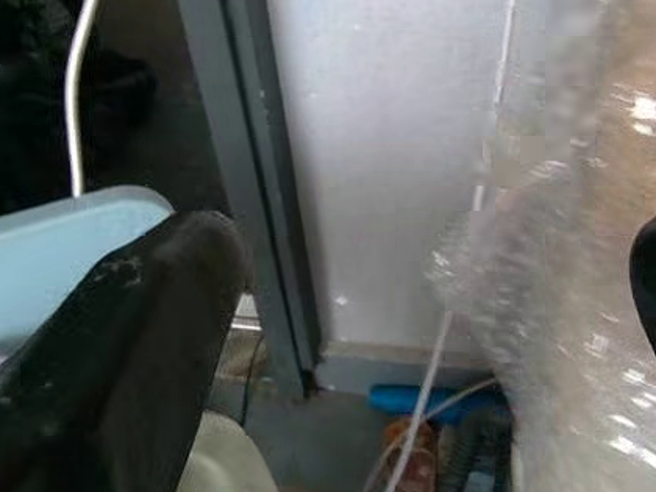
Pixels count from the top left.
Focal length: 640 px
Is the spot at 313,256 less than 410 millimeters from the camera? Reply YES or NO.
NO

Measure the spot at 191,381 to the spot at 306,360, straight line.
930 millimeters

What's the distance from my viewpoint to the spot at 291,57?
728 millimeters

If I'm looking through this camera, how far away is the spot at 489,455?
872 millimeters

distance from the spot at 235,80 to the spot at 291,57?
71 millimeters

